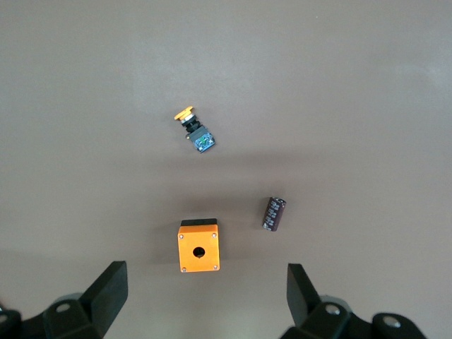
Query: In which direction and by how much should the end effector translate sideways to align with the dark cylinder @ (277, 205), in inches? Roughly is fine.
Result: With respect to the gripper tips, the lateral displacement of the dark cylinder @ (277, 205) is 4 inches right.
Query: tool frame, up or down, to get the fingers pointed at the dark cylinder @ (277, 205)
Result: In the tool frame, pointing straight at the dark cylinder @ (277, 205) requires the gripper to move down.
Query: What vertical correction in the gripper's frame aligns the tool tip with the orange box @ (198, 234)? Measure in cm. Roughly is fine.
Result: The up/down move of the end effector in its own frame that lines it up with the orange box @ (198, 234) is 9 centimeters down.
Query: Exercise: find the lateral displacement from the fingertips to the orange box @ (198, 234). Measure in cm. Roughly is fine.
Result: The off-center distance of the orange box @ (198, 234) from the gripper centerline is 4 centimeters left.
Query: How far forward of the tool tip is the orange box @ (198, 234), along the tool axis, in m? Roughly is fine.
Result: Along where the gripper points, the separation between its tips and the orange box @ (198, 234) is 0.32 meters.
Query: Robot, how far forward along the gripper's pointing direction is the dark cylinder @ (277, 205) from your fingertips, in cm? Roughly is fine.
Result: Moving straight along its axis, the tool tip reaches the level of the dark cylinder @ (277, 205) after 36 centimeters.
